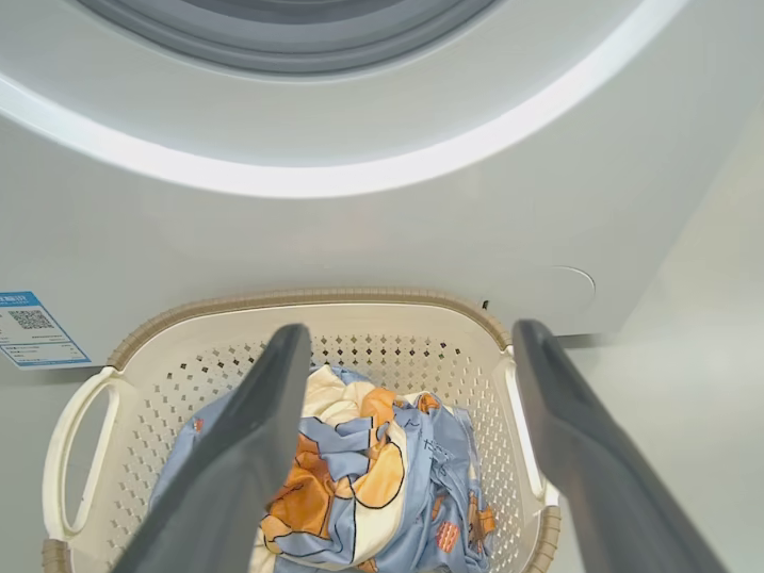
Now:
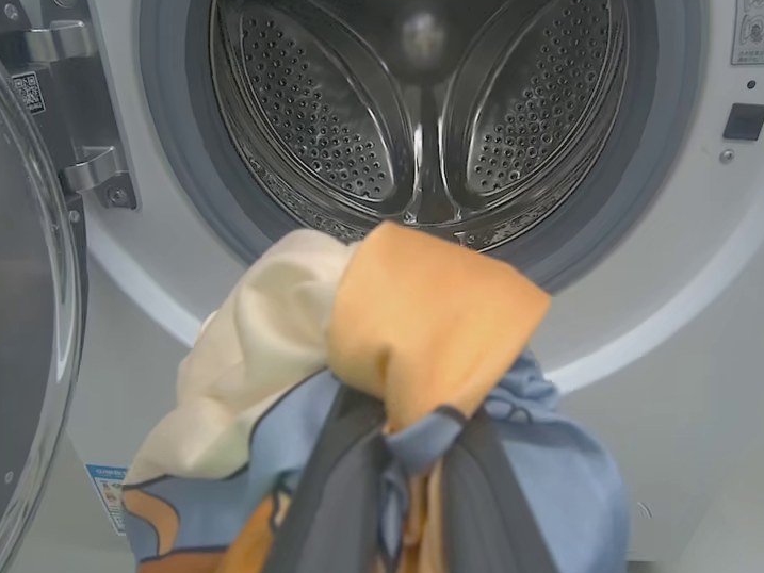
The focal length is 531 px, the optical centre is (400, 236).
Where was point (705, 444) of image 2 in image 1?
[656, 202]
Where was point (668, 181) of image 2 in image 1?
out of view
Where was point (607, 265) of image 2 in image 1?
out of view
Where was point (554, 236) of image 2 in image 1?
out of view
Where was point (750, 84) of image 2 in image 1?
out of view
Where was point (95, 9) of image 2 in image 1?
out of view
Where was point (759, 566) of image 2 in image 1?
[693, 326]
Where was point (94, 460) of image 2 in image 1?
out of view
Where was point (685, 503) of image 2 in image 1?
[628, 269]
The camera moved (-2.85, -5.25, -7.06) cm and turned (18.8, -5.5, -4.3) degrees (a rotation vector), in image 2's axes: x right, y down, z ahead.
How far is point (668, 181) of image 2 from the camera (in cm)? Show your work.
Same point in image 1: out of view, so can't triangulate
Estimated depth ≈ 30.4 cm
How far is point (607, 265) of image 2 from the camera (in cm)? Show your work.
Same point in image 1: out of view, so can't triangulate
Estimated depth ≈ 32.9 cm
